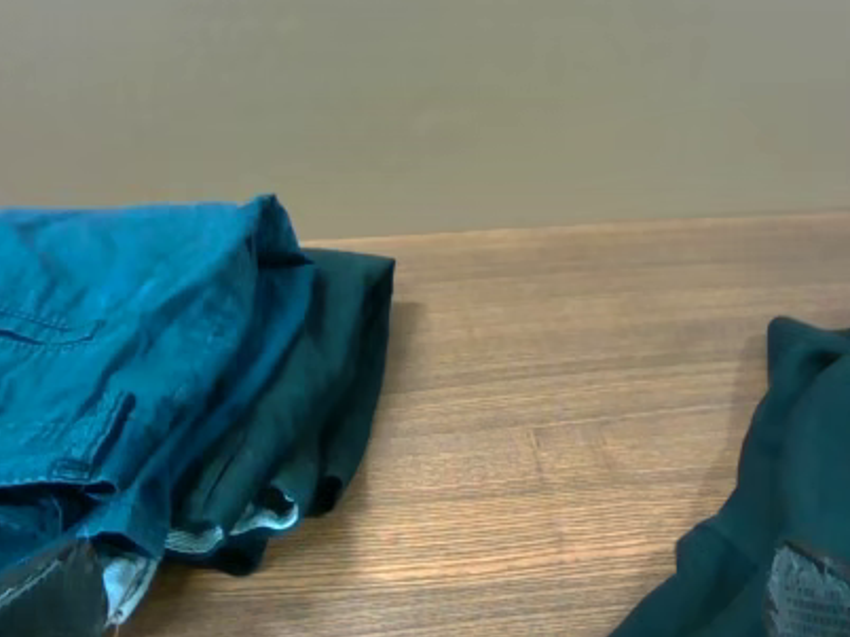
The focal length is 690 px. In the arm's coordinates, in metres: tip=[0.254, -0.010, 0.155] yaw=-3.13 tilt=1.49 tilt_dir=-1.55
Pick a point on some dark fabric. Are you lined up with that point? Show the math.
Dark fabric: at (273, 477)
Going straight down, the gripper lands: below the picture
Error right in the picture ≈ -0.072 m
Error up in the picture ≈ 0.147 m
Picture right, in the arm's axes = (cos(yaw), sin(yaw)) = (cos(-3.13), sin(-3.13)) = (-1.000, -0.012)
Picture up, in the arm's axes = (-sin(yaw), cos(yaw)) = (0.012, -1.000)
Move = error right × picture right + error up × picture up = -0.072 × (-1.000, -0.012) + 0.147 × (0.012, -1.000) = (0.074, -0.146) m
Goal = tip + move = (0.254, -0.010) + (0.074, -0.146) = (0.328, -0.156) m
Distance to move = √(0.074² + (-0.146)²) = 0.164 m
Lined up (within 0.02 m)? 0.164 ≥ 0.02, so no
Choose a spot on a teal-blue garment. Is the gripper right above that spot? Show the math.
Teal-blue garment: at (20, 356)
Going straight down, the gripper lands: below the picture
Error right in the picture ≈ -0.179 m
Error up in the picture ≈ 0.174 m
Picture right, in the arm's axes = (cos(yaw), sin(yaw)) = (cos(-3.13), sin(-3.13)) = (-1.000, -0.012)
Picture up, in the arm's axes = (-sin(yaw), cos(yaw)) = (0.012, -1.000)
Move = error right × picture right + error up × picture up = -0.179 × (-1.000, -0.012) + 0.174 × (0.012, -1.000) = (0.181, -0.172) m
Goal = tip + move = (0.254, -0.010) + (0.181, -0.172) = (0.435, -0.182) m
Distance to move = √(0.181² + (-0.172)²) = 0.250 m
Lined up (within 0.02 m)? 0.250 ≥ 0.02, so no
